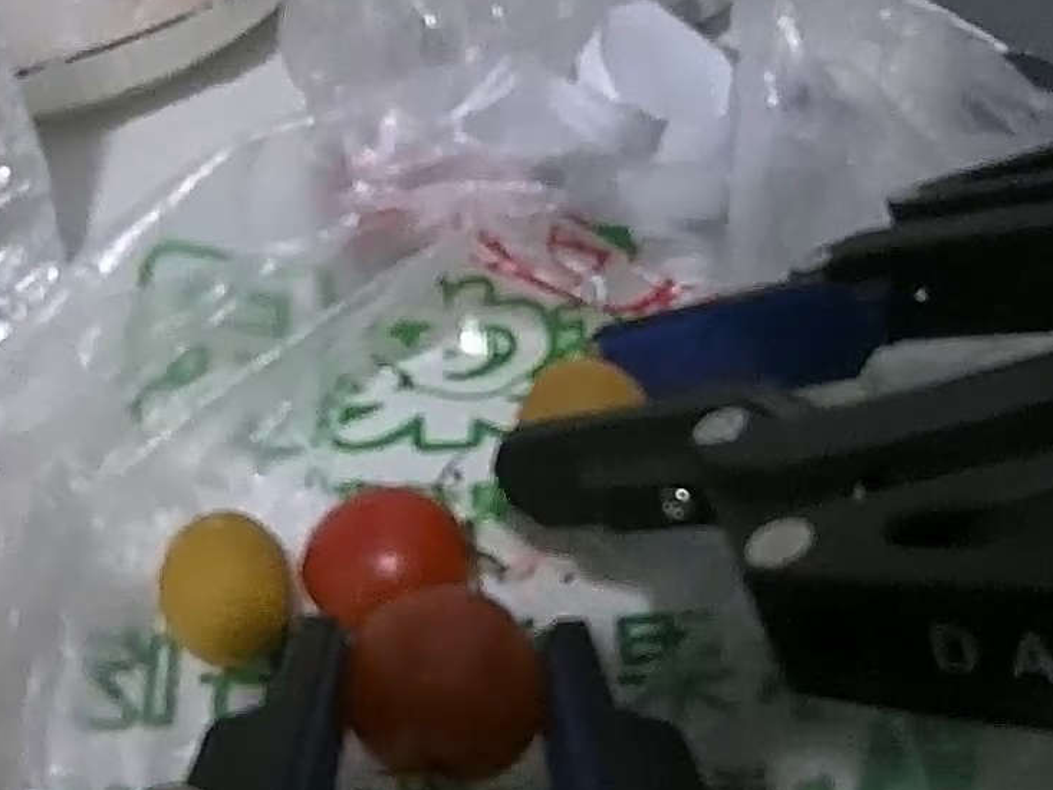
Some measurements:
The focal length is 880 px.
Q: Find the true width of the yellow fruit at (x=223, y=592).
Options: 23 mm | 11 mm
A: 23 mm
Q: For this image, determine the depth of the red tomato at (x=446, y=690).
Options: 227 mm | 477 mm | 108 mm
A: 108 mm
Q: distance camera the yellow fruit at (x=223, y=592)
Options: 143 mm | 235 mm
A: 143 mm
